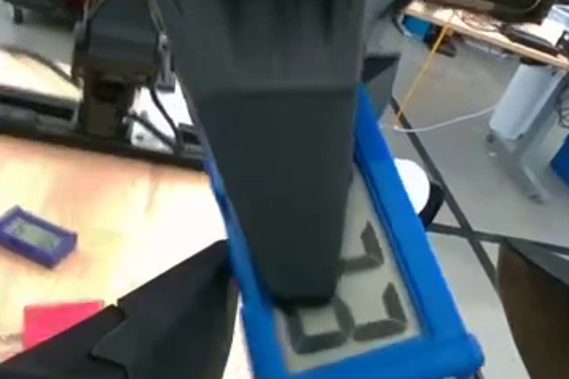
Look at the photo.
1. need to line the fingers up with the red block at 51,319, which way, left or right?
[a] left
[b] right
a
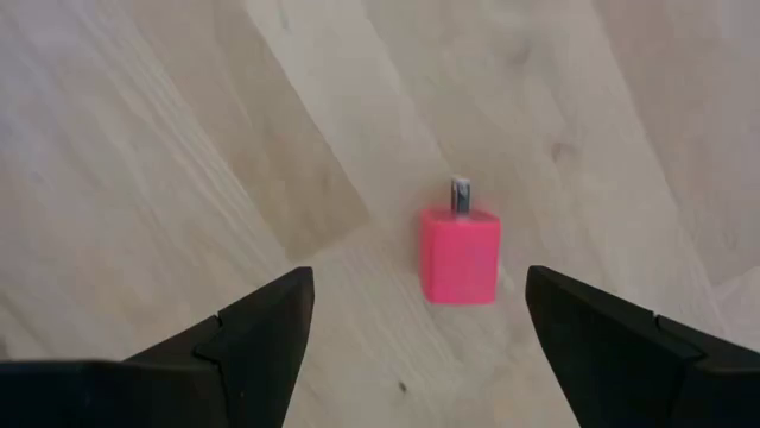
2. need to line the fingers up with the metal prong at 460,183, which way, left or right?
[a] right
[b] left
a
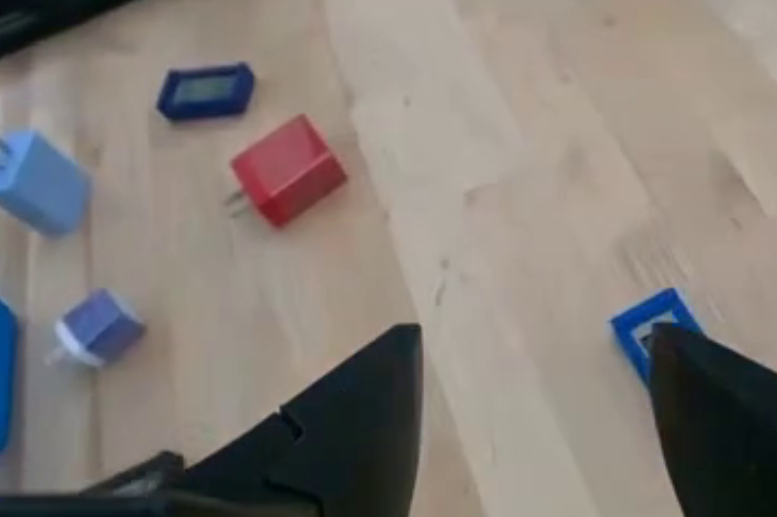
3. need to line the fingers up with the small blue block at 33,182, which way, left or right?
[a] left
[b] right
a
